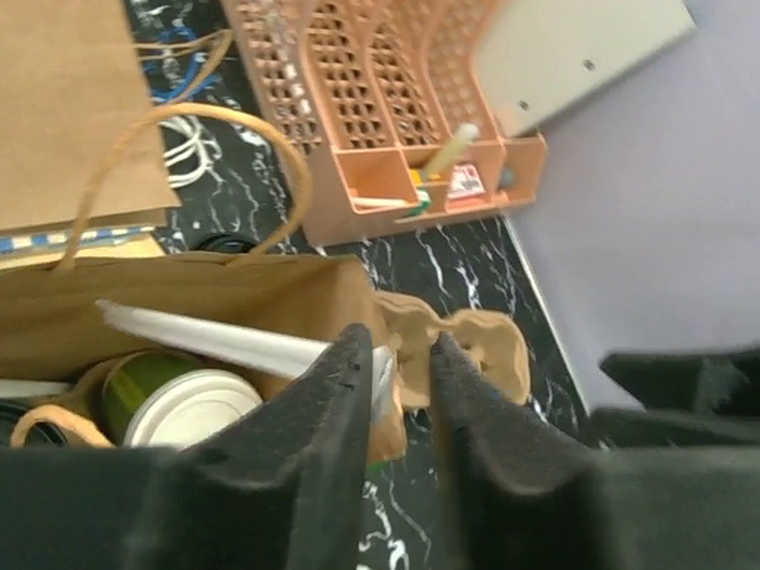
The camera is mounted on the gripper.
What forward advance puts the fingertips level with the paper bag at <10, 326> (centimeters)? 8.6 cm.
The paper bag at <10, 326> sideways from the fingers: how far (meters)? Left: 0.185 m.
